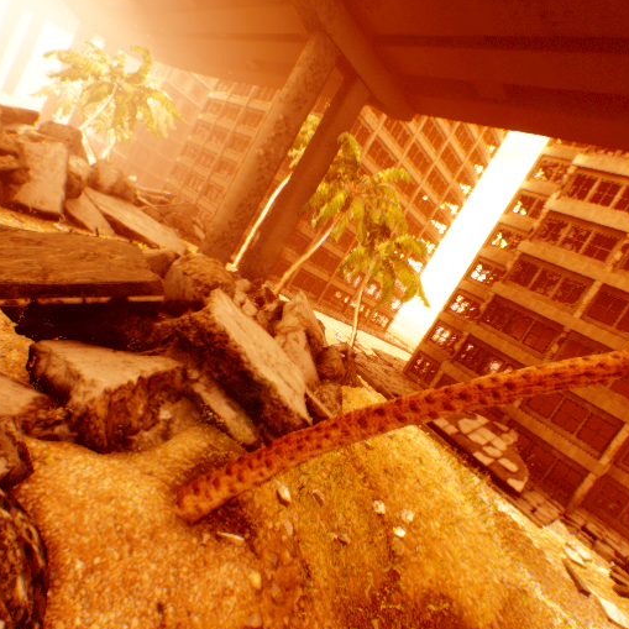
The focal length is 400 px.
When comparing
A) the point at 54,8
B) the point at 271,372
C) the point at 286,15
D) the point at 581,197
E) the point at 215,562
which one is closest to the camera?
the point at 215,562

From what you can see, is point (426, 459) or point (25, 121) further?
point (25, 121)

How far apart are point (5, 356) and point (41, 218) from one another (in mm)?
11014

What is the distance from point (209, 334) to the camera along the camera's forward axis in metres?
7.28

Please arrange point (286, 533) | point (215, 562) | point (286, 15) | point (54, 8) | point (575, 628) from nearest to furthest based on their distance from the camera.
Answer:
point (215, 562) → point (286, 533) → point (575, 628) → point (286, 15) → point (54, 8)

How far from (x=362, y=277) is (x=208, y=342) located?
41326 mm

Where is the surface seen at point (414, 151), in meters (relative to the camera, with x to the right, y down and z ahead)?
(11.96, -19.14, 46.71)

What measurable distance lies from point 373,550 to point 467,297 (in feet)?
86.3

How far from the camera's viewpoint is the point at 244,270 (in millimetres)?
23991

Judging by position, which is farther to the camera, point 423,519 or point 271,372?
point 423,519

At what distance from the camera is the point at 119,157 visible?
2554 inches

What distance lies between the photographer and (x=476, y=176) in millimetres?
51950

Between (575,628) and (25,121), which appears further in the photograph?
(25,121)

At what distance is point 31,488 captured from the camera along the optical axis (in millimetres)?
4406

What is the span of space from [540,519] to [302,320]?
13.9m

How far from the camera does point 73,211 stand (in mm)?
16679

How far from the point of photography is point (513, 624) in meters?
9.20

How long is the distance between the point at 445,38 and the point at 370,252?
1021cm

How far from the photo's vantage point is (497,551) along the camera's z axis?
11.5 meters

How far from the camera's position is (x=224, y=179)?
45.1 metres

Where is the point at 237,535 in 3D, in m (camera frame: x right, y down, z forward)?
(-1.07, 3.16, 5.59)

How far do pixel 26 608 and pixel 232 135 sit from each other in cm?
4905

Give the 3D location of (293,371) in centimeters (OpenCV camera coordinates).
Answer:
(-44, 128, 878)
